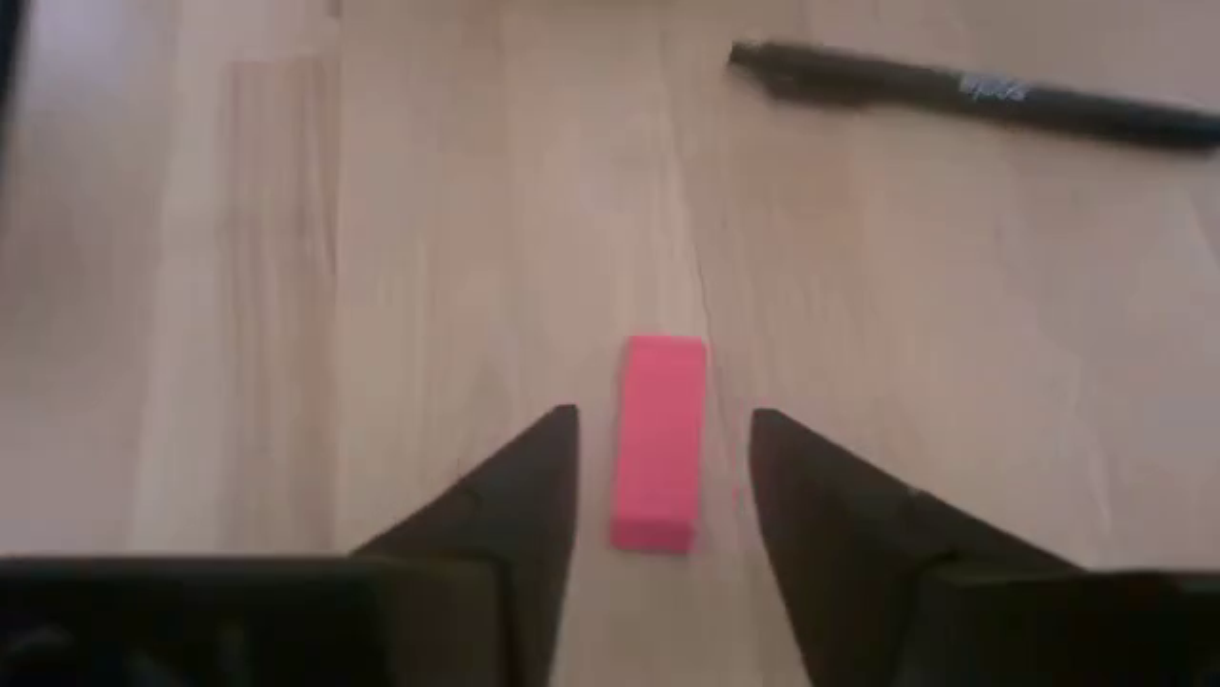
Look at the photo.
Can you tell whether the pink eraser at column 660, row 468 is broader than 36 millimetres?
nope
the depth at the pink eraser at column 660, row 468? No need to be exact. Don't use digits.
one hundred forty-one millimetres
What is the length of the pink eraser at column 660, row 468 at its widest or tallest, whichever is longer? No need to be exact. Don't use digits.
fifty-one millimetres
